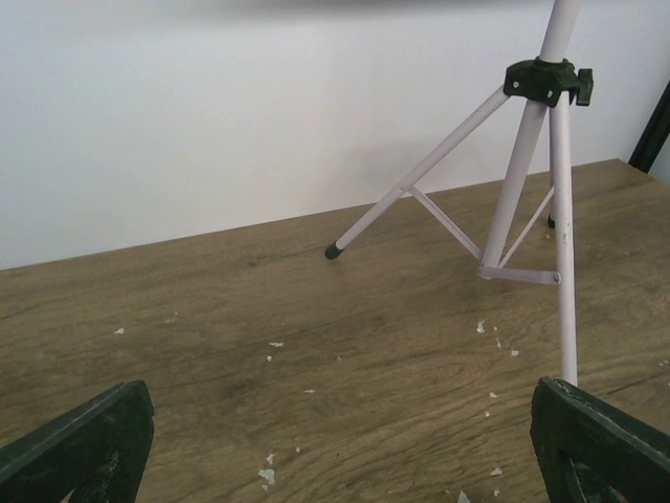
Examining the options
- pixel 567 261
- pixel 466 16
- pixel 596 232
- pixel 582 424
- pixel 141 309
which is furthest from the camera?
pixel 596 232

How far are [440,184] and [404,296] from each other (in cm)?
27.1

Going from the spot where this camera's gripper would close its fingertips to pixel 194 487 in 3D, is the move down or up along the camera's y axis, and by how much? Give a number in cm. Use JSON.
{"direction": "down", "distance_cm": 16.1}

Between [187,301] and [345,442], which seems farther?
[187,301]

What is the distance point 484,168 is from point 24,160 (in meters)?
0.667

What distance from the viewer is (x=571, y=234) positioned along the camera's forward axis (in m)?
0.340

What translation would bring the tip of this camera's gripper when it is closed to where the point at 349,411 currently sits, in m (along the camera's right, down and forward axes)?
(0.009, 0.116, 0.299)

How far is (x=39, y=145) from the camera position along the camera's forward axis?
0.478 m

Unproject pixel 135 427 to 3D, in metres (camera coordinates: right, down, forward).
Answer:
(-0.044, 0.037, 0.088)

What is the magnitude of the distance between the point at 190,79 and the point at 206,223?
0.207m

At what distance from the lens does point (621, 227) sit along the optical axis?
0.621 m

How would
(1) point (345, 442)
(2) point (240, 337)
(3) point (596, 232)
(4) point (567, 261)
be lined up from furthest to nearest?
(3) point (596, 232) > (2) point (240, 337) > (1) point (345, 442) > (4) point (567, 261)

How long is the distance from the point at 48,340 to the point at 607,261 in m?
0.714

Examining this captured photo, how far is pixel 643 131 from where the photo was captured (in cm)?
77.6

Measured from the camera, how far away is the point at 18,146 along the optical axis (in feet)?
1.550

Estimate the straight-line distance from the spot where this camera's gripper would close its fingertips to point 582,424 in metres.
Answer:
0.049

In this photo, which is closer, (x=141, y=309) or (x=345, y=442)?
(x=345, y=442)

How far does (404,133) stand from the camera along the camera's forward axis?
61.9cm

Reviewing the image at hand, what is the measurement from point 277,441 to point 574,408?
1.121ft

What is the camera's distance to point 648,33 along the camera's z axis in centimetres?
64.1

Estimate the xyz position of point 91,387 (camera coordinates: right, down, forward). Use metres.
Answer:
(-0.253, 0.135, 0.415)

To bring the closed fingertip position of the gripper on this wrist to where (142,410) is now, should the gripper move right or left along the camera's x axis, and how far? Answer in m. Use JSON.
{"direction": "left", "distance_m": 0.045}

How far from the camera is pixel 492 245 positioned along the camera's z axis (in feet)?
1.510

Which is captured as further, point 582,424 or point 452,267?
point 452,267

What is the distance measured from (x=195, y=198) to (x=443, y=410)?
424 millimetres

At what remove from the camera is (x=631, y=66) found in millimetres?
672

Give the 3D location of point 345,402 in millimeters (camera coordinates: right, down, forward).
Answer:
(7, 145, 401)
